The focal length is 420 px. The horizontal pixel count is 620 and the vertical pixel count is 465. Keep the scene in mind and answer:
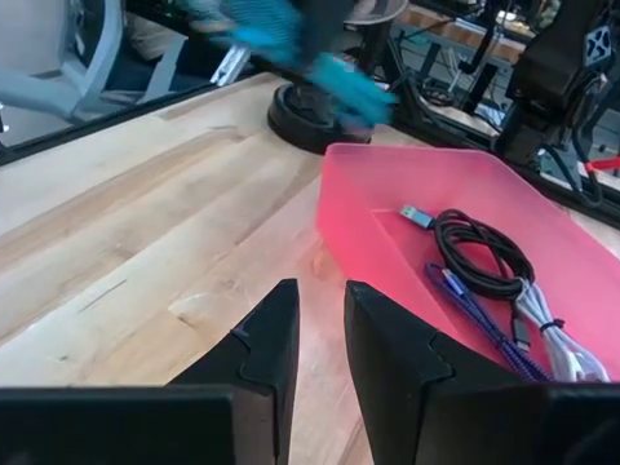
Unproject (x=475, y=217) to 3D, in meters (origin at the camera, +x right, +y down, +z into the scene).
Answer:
(0.163, -0.015, 0.424)

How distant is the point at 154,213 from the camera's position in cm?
31.9

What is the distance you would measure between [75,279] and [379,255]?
19.1cm

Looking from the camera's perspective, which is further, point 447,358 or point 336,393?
point 336,393

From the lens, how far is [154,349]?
23.4cm

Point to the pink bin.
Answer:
(486,260)

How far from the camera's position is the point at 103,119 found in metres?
0.401

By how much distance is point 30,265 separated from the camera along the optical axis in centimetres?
25.2

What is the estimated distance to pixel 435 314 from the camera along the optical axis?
0.227 metres

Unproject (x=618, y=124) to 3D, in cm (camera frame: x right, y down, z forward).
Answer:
(249.0, -87.3, 351.1)

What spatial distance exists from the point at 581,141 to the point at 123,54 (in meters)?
1.228

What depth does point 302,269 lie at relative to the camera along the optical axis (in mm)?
317

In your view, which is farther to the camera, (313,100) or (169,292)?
(313,100)

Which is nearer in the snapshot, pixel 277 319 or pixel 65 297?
pixel 277 319

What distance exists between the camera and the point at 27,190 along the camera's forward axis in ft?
0.984

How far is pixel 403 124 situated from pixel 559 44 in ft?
0.621

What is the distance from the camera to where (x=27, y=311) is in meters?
0.228

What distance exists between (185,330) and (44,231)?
123mm
